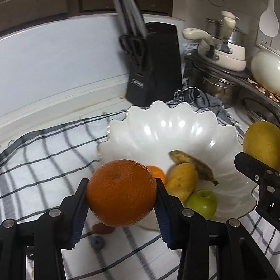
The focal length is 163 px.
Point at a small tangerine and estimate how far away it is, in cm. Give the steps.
Location: (159, 172)
Endpoints: (149, 165), (166, 180)
Span in pixels = √((166 − 149)² + (180 − 165)²) = 23 px
Actual span ≈ 3.6 cm
Depth = focal length × actual span / span in pixels = 163 × 3.6 / 23 = 25.5 cm
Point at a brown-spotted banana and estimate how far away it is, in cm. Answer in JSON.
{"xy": [195, 161], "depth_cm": 26.5}
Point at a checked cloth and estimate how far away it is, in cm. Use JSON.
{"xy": [38, 162], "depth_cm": 31.1}
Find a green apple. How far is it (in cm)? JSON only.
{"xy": [201, 202], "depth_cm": 19.6}
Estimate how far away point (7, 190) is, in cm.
25.9
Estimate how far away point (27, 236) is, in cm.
6.0
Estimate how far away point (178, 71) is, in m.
0.408
